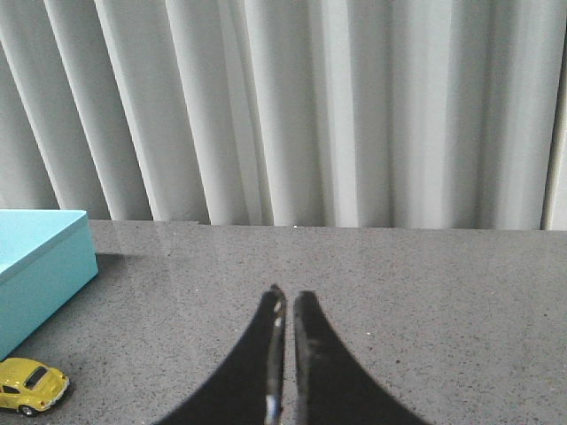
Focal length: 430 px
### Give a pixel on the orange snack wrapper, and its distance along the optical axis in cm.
I can't spot any orange snack wrapper.

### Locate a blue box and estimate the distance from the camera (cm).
x=40, y=257, 57.0 centimetres

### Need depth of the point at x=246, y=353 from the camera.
8.1 centimetres

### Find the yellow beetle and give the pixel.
x=31, y=385

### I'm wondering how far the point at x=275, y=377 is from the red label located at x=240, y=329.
I can't spot any red label.

